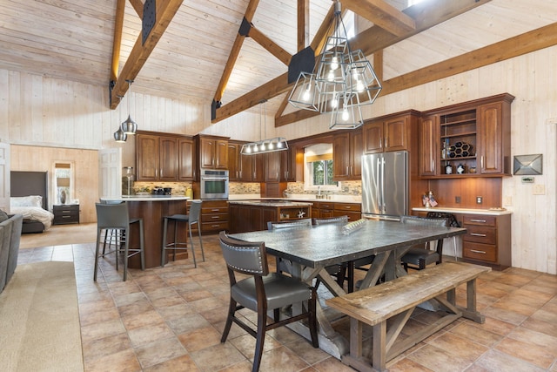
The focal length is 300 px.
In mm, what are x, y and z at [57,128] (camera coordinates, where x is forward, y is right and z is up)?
(6258, -4585, 1194)

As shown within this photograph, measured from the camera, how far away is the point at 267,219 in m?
5.96

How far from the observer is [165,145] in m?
7.10

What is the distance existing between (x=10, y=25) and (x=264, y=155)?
18.9 feet

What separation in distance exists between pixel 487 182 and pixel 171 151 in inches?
251

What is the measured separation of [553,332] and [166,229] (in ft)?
14.7

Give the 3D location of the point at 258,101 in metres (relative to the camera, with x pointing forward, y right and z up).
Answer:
(6.04, -0.39, 1.69)

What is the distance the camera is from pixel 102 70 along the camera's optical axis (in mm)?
6379

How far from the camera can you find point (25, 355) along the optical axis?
2.13 meters

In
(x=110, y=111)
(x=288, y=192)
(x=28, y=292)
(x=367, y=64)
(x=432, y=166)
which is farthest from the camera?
(x=288, y=192)

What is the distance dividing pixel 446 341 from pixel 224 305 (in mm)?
1972

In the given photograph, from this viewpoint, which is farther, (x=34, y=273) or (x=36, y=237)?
(x=36, y=237)

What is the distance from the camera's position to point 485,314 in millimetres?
2787

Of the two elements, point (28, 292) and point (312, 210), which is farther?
point (312, 210)

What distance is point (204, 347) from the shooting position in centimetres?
226

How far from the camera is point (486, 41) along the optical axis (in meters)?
4.62

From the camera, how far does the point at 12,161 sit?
970 cm

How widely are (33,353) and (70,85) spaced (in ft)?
19.8

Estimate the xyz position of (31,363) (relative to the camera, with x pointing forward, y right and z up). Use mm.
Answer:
(2037, -1669, -1201)

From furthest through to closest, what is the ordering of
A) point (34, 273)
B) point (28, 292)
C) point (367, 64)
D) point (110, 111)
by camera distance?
point (110, 111) > point (34, 273) > point (28, 292) > point (367, 64)

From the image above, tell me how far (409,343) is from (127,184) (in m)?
6.50

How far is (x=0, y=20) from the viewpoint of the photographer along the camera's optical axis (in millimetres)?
5023

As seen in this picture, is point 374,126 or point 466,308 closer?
point 466,308
